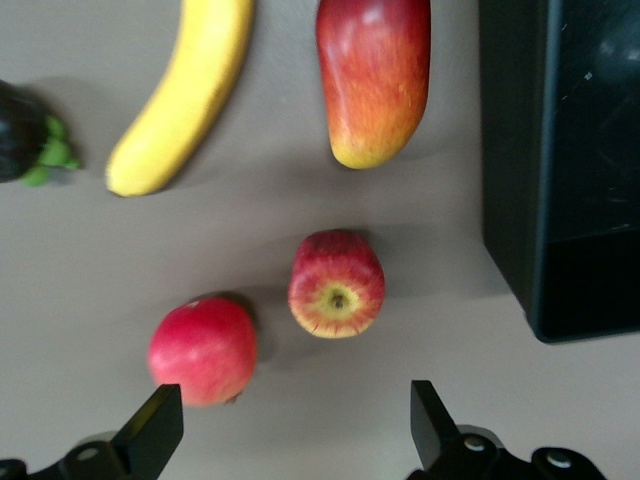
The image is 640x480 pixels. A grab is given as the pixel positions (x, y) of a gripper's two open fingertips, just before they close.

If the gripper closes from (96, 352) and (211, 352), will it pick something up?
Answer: No

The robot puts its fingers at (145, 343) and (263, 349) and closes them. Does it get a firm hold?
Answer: Yes

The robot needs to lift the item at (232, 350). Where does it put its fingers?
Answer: [[148, 327], [261, 368]]

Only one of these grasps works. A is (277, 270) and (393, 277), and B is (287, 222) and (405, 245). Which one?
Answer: A

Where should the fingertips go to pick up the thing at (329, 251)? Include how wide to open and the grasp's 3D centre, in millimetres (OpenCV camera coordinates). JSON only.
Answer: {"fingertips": [[275, 283], [396, 275]], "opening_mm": 86, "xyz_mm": [9, 25, 275]}

